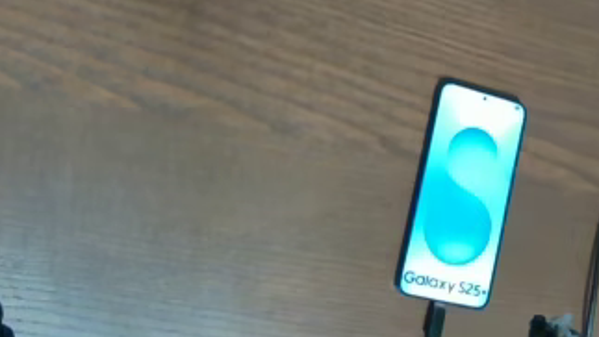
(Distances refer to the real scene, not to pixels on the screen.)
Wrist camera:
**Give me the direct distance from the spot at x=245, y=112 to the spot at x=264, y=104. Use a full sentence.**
The actual distance between the spot at x=245, y=112 and the spot at x=264, y=104 is close to 0.5 inches.

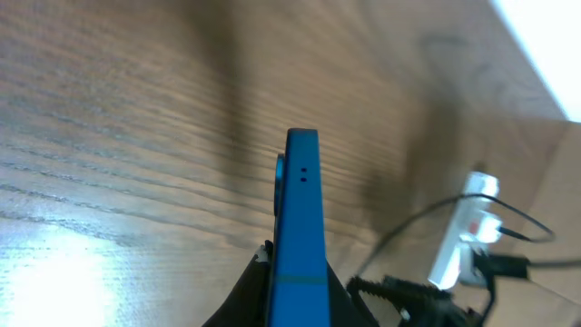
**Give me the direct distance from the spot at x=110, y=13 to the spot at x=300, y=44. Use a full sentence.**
The actual distance between the spot at x=110, y=13 and the spot at x=300, y=44 is close to 5.1 inches.

